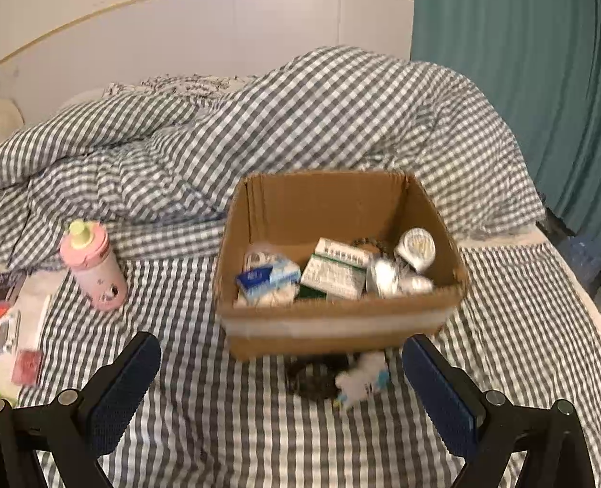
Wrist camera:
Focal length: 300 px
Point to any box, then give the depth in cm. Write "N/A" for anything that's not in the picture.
x=339, y=323, 30cm
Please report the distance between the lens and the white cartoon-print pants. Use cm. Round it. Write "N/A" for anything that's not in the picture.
N/A
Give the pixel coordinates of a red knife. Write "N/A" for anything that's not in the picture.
N/A
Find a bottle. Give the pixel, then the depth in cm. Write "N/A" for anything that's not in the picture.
x=93, y=266, 34cm
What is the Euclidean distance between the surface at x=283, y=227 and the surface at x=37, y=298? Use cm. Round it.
50cm
